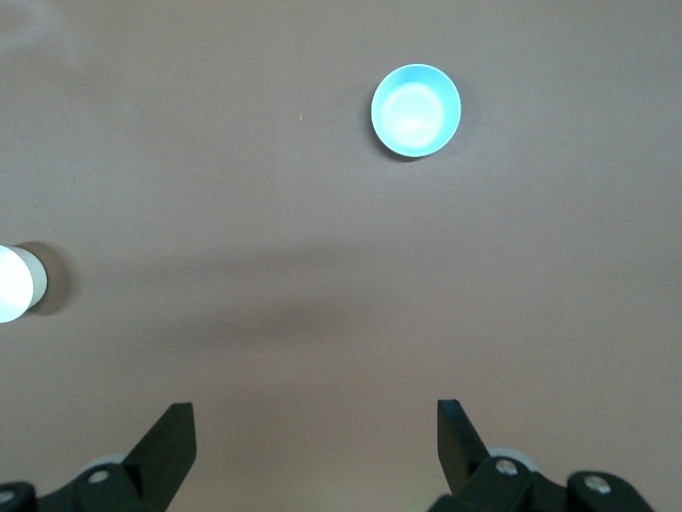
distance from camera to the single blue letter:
No single blue letter in this image.
pixel of the light blue bowl:
(415, 109)
